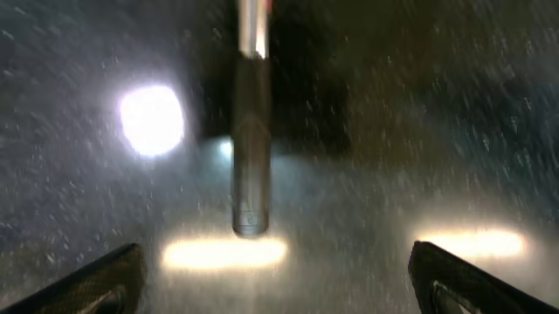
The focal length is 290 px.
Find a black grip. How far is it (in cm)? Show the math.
Location: (253, 101)
Opposite edges: (233, 146), (269, 146)
Apparent span = 269 - 233 = 36 px
Physical span ≈ 1.4 cm
Distance = focal length · physical span / apparent span = 290 · 1.4 / 36 = 11.3 cm
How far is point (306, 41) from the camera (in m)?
0.10
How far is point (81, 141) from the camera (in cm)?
11.5
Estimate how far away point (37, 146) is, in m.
0.12
